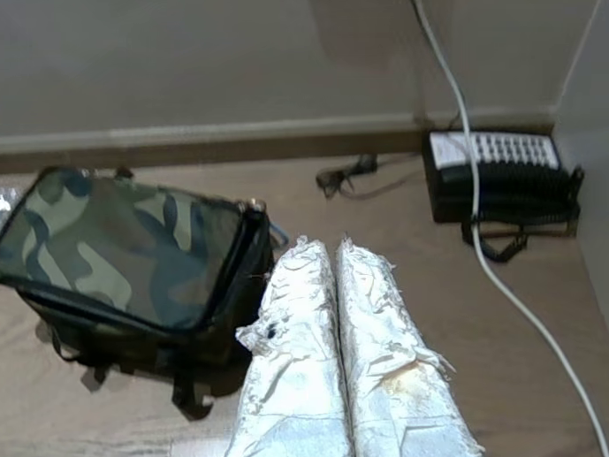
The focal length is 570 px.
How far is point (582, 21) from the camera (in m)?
0.79
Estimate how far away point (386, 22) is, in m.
0.79
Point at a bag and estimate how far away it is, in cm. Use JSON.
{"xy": [133, 259], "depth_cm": 69.9}
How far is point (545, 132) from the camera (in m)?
0.95
